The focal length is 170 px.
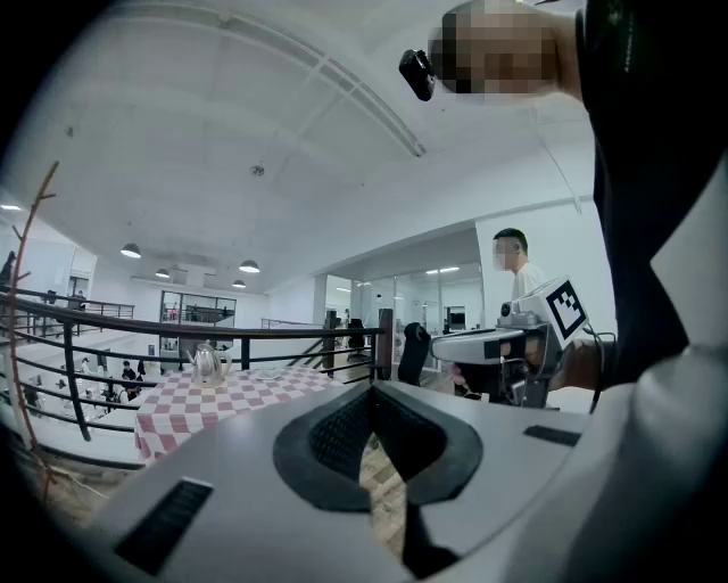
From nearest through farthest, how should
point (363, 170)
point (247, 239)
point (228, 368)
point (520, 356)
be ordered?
point (520, 356)
point (228, 368)
point (363, 170)
point (247, 239)

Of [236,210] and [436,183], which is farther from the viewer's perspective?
[236,210]

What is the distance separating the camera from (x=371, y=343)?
217.2cm

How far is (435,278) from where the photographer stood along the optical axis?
3953mm

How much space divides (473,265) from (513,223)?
2.273m

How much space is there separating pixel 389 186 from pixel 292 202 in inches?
87.13

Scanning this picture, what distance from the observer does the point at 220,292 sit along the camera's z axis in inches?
247.57

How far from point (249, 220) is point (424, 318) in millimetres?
5164

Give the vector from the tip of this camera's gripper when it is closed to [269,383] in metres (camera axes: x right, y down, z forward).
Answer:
(-0.577, 0.478, 0.759)

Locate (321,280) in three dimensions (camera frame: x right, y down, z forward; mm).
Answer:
(-1181, -333, 4496)

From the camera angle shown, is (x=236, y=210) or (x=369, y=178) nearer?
(x=369, y=178)

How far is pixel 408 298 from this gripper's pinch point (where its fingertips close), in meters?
4.452

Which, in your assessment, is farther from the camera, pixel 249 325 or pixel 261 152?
pixel 249 325

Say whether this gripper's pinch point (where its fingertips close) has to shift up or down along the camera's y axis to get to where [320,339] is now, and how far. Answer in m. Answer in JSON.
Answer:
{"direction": "down", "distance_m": 0.860}

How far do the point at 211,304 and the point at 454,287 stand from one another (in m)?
9.123

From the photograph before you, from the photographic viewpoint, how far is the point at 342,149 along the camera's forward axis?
2.215 meters

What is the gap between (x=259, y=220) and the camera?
3856 millimetres

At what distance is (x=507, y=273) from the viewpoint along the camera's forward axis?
1.304 meters

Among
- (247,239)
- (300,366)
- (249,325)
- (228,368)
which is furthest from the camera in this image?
(249,325)

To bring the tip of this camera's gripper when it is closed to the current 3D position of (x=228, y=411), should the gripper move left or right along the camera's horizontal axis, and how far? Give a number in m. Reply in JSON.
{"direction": "left", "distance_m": 0.570}

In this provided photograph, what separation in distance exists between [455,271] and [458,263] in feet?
1.064

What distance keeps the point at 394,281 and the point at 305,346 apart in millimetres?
2865

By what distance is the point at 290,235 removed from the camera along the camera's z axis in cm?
458.2

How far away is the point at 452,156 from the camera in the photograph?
5.657 ft

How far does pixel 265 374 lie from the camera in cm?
93.8

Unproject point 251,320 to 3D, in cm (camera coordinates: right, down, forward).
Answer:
(-511.4, 123.5, 688.0)

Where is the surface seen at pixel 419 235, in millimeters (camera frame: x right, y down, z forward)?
(672, -730, 2048)
